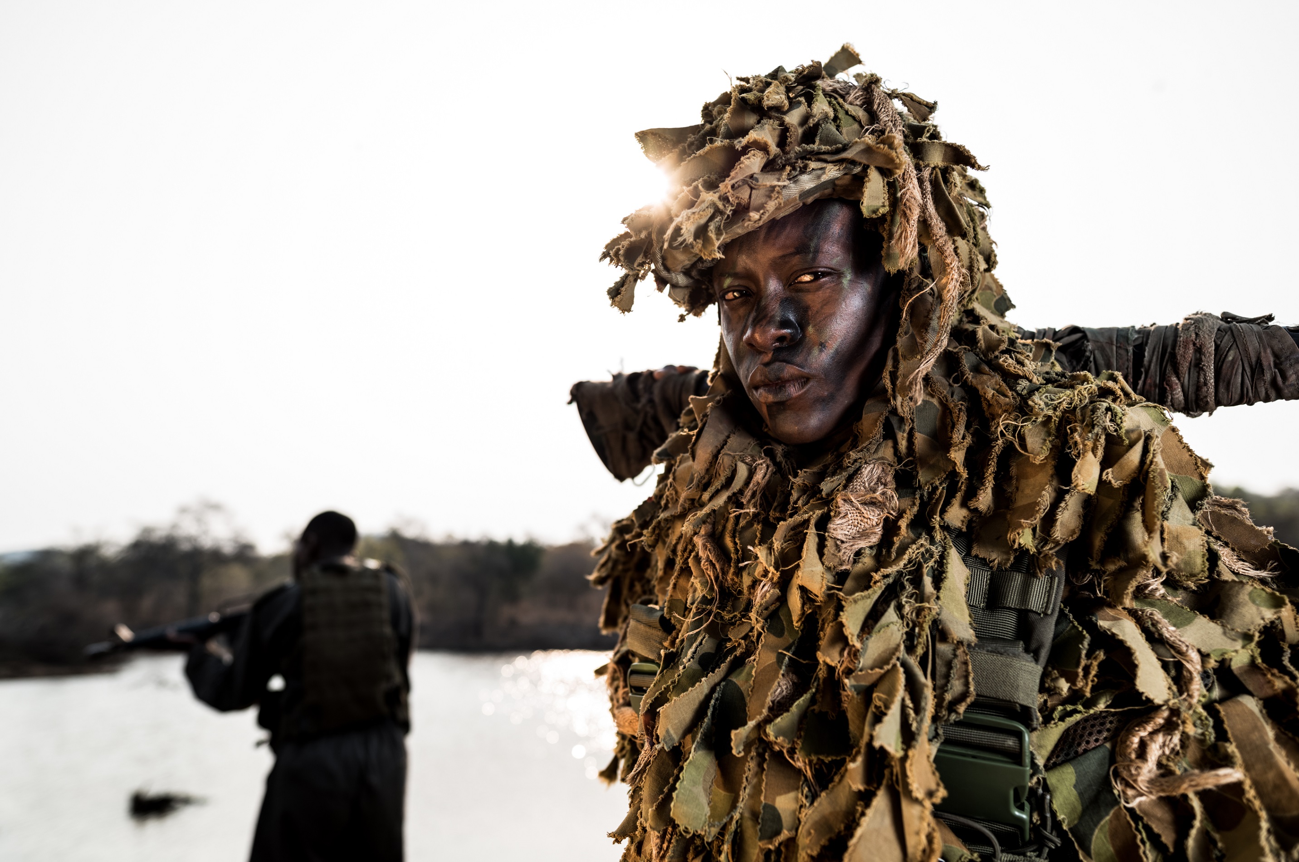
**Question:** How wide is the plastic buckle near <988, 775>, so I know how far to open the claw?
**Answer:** 0.09 metres

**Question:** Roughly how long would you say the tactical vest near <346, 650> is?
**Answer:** 0.42 metres

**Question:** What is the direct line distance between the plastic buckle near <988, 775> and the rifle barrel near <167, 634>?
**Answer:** 2.50 metres

